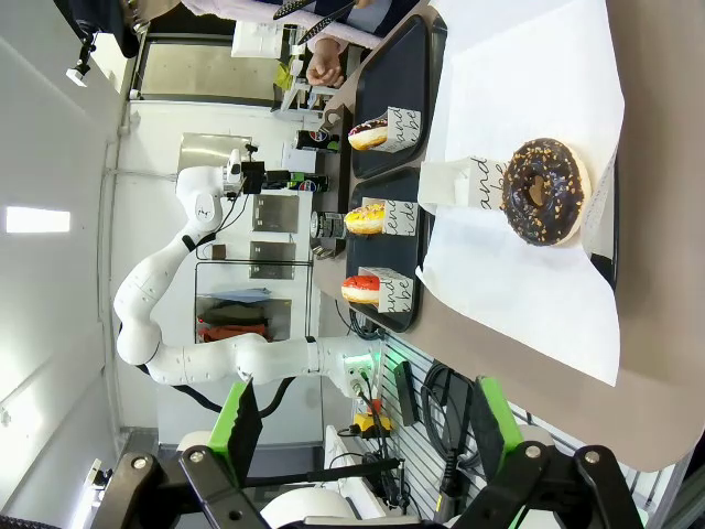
In this image, point (66, 168) is behind point (589, 133) by roughly 1.6 m.
Seen from the camera, the rectangular light panel at (33, 219) lies at a depth of 1.6 m.
The distance from the camera to point (544, 41) comes out to 0.3 m.
In camera coordinates, point (120, 380) has a depth of 2.7 m.
From the viewpoint of this photo, point (225, 93) is 2.9 m away.
The photo places point (306, 309) at a depth of 3.1 m.
Point (224, 46) lies at roughly 2.8 m from the camera.
